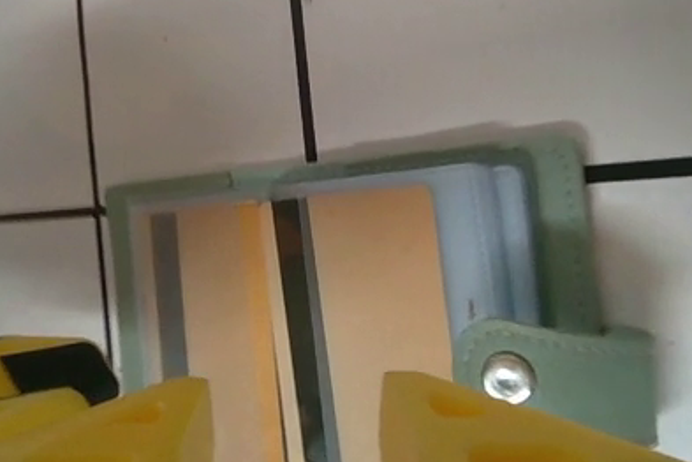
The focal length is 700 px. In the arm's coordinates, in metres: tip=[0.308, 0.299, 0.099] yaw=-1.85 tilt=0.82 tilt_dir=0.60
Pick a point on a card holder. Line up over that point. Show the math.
Card holder: at (515, 235)
Going straight down, the gripper lands at: (520, 311)
Error right in the picture ≈ -0.003 m
Error up in the picture ≈ 0.017 m
Picture right, in the arm's axes = (cos(yaw), sin(yaw)) = (cos(-1.85), sin(-1.85)) = (-0.276, -0.961)
Picture up, in the arm's axes = (-sin(yaw), cos(yaw)) = (0.961, -0.276)
Move = error right × picture right + error up × picture up = -0.003 × (-0.276, -0.961) + 0.017 × (0.961, -0.276) = (0.017, -0.002) m
Goal = tip + move = (0.308, 0.299) + (0.017, -0.002) = (0.325, 0.297) m
Distance to move = √(0.017² + (-0.002)²) = 0.017 m
Lined up before the move (within 0.02 m)? 0.017 < 0.02, so yes
